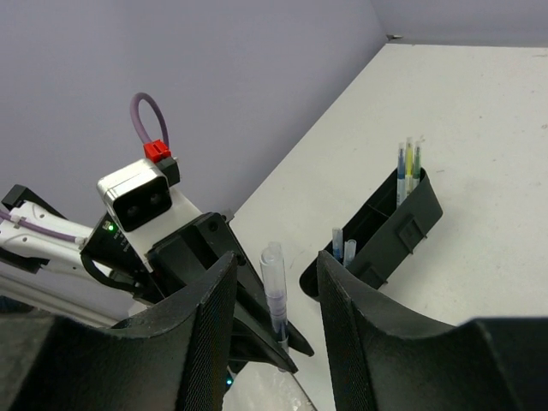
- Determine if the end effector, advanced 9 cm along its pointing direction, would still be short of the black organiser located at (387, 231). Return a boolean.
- true
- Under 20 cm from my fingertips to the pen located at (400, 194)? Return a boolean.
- false
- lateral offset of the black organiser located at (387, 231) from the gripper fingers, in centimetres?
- 14.8 cm right
